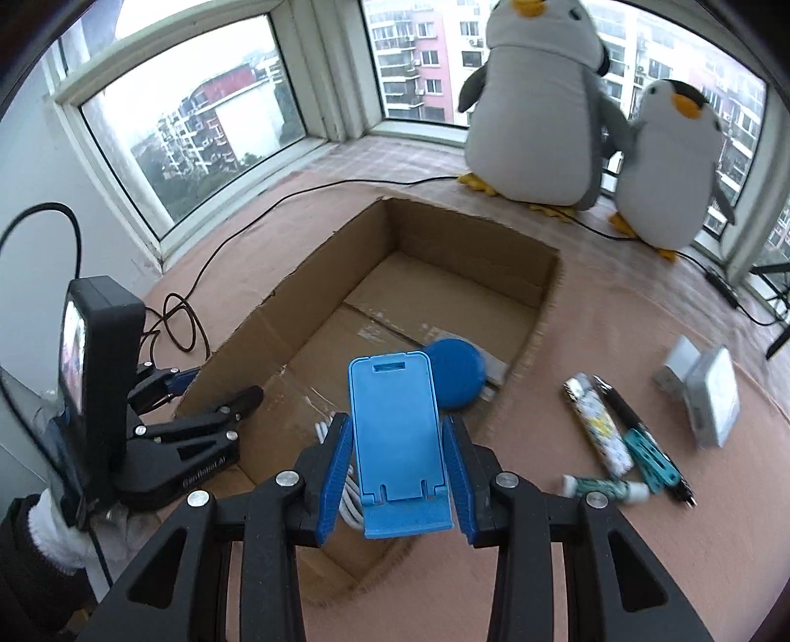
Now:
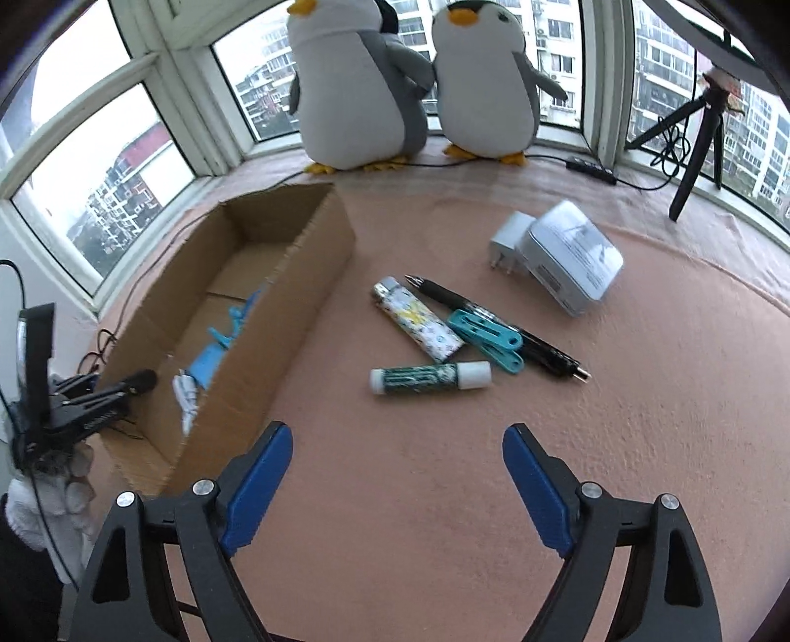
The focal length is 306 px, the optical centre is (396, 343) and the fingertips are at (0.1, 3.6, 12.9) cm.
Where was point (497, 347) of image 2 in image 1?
[659, 477]
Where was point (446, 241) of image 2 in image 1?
[619, 338]
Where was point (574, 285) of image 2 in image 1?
[713, 431]
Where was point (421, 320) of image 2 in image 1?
[608, 433]
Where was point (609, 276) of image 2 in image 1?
[731, 423]
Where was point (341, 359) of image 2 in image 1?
[527, 447]
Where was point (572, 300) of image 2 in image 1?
[705, 439]
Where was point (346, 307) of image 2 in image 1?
[532, 389]
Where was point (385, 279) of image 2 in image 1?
[579, 375]
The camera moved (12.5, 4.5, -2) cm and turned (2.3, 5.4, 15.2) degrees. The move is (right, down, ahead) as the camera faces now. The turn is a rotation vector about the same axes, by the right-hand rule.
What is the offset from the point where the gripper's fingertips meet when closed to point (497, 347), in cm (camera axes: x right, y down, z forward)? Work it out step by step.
Match in image 1: (659, 477)
Lens distortion: too large to triangulate
Depth ≈ 16.6 cm
Right of the camera ≈ 5.7 cm
Down from the camera ≈ 0.2 cm
Offset = (right, down, depth) - fingertips = (5.7, 0.2, 16.6) - (0.1, 3.6, 12.9) = (5.6, -3.4, 3.7) cm
Between the fingers? no
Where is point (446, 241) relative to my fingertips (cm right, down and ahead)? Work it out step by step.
Match in image 1: (619, 338)
Lens distortion: too large to triangulate
Depth ≈ 25.0 cm
Right of the camera ≈ 4.3 cm
Down from the camera ≈ -8.8 cm
Offset = (right, down, depth) - fingertips = (4.3, -8.8, 25.0) - (0.1, 3.6, 12.9) = (4.2, -12.4, 12.1) cm
Between the fingers? no
